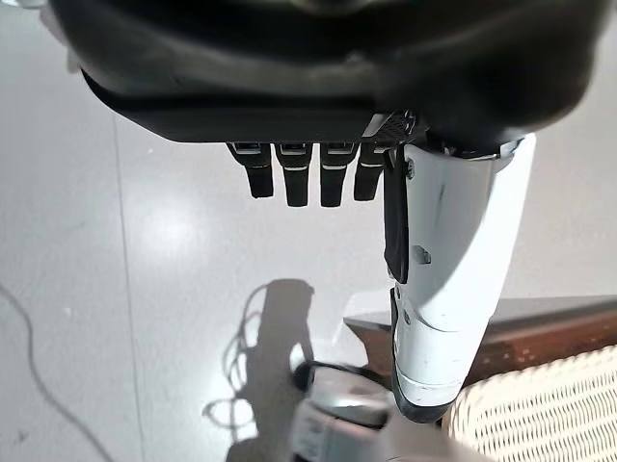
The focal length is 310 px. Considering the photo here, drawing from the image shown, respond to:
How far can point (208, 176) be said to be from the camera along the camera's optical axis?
0.662 meters

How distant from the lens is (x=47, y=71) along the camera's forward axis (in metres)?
0.702

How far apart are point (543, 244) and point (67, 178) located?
3.309 feet

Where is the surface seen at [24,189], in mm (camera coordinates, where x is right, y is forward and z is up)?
(-579, 618, 76)

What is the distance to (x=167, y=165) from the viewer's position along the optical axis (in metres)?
0.660

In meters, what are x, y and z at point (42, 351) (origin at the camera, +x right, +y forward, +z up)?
(-0.471, 0.536, -0.215)

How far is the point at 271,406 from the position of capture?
544 millimetres

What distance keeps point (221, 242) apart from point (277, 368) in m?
0.261

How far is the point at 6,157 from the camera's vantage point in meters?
0.634

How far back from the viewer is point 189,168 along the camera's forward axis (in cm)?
66.3

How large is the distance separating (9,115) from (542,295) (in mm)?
1189

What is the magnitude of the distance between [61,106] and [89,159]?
0.152m

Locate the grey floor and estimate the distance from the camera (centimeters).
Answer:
(146, 289), 58.2 centimeters

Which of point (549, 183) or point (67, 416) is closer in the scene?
point (67, 416)

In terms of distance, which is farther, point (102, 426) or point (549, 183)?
point (549, 183)

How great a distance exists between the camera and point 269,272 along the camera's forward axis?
614 millimetres

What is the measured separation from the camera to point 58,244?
0.592m
